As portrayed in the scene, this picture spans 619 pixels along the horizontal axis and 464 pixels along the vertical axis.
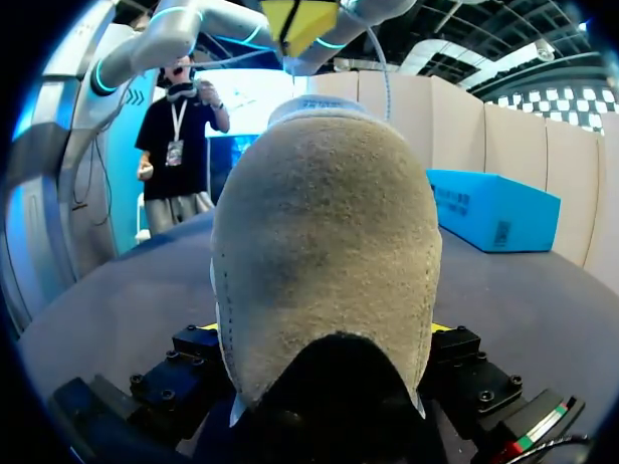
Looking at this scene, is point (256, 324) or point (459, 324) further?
point (459, 324)

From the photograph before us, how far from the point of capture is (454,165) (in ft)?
4.915

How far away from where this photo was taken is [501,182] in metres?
0.239

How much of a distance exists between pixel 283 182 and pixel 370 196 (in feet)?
0.075

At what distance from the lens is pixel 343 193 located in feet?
0.176

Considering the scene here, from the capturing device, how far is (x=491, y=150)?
142.7cm

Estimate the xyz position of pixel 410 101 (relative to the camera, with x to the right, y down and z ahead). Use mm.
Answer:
(843, -1147, 1429)

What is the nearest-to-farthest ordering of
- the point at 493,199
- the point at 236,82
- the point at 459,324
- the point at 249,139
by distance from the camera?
the point at 459,324 → the point at 493,199 → the point at 236,82 → the point at 249,139

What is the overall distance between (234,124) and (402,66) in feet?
14.389

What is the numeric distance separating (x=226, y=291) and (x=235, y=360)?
2.4 cm

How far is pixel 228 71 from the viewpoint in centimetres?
134.7

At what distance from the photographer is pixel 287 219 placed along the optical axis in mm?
54

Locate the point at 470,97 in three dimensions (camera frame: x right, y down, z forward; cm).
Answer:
(155.5, -138.0, 132.1)

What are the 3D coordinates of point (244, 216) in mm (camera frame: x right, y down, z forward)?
(-18, -4, 56)

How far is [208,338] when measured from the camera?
72 millimetres

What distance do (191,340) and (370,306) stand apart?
7.1 cm

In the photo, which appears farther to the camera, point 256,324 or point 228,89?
point 228,89

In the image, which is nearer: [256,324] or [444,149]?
[256,324]

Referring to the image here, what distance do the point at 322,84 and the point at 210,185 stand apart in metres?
1.403

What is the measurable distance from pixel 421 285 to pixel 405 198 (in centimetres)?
2.7

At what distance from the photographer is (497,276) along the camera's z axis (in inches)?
7.80

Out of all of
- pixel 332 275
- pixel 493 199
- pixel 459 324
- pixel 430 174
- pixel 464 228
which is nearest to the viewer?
pixel 332 275

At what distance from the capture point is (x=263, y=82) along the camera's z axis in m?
1.473
